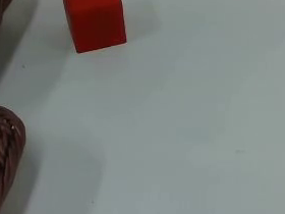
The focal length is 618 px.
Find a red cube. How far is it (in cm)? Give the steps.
Pixel: (93, 10)
Edge pixels: (66, 17), (122, 5)
Span in the image = √((122 - 66)² + (17 - 5)²) = 57 px
Actual span ≈ 5.1 cm
Distance from the camera = focal length × actual span / span in the image = 618 × 5.1 / 57 = 55.3 cm
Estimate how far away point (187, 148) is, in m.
0.500
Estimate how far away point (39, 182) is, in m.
0.486
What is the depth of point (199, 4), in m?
0.618
